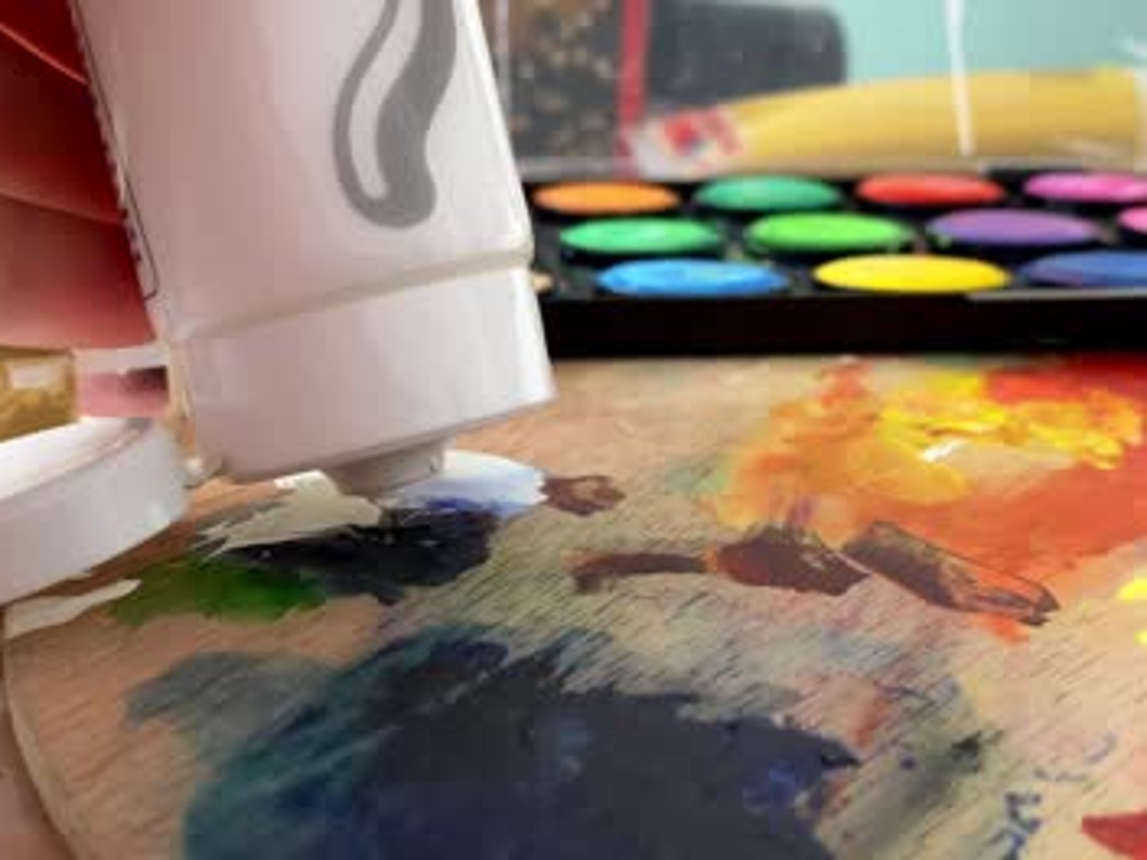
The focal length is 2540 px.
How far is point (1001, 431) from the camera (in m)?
0.321
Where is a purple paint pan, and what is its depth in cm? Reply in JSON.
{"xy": [1011, 232], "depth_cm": 38.4}
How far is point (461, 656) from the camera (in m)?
0.259
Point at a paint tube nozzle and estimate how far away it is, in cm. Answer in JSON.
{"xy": [389, 470], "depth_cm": 27.4}
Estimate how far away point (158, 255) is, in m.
0.268
